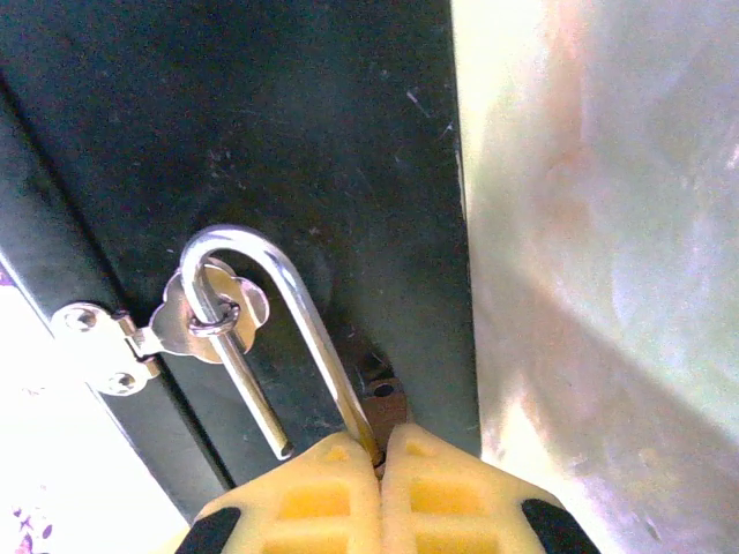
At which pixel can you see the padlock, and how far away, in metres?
(237, 234), 0.077 metres

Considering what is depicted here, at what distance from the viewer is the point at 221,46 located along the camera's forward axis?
0.07 meters

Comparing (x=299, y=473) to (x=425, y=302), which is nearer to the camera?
(x=299, y=473)

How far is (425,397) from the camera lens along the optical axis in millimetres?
116

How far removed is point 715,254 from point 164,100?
0.258ft

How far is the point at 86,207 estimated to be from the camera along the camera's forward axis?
0.265ft

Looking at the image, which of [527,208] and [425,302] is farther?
[425,302]

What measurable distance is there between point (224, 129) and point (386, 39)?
3.1cm

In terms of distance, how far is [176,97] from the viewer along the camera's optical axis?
7.3cm

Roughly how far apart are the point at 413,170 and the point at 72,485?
0.89 meters

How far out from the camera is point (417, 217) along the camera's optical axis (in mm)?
90

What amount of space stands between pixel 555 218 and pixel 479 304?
0.121 ft

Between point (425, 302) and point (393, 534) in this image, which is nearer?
point (393, 534)

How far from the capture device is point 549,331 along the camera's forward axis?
3.10 inches

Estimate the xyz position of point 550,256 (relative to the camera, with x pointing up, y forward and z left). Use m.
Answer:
(0.003, 0.071, -0.028)

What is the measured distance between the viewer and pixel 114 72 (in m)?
0.07

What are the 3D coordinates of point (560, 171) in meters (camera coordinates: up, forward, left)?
(0.015, 0.062, -0.026)

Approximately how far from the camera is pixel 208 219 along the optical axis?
0.277ft

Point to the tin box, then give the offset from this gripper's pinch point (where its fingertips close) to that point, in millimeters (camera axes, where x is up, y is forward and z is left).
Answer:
[289,128], offset (62, -15, 16)
